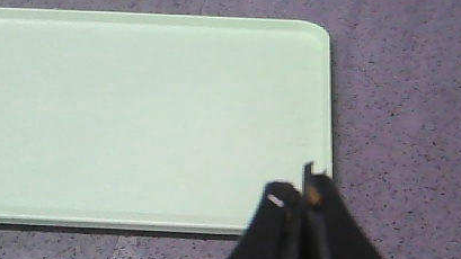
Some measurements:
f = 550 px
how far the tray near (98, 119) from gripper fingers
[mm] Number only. 348
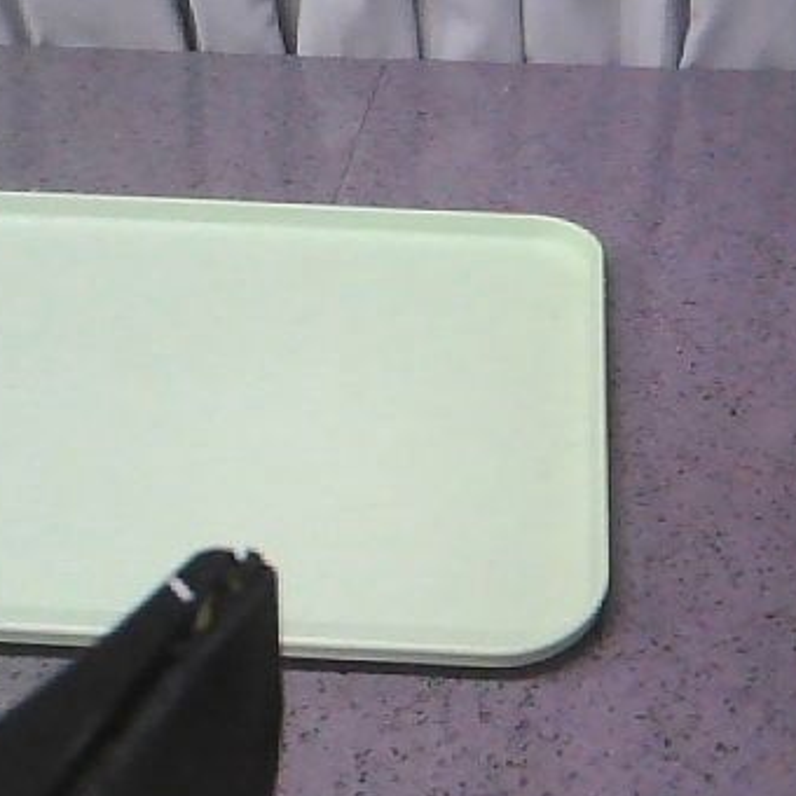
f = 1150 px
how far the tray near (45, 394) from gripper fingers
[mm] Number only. 376
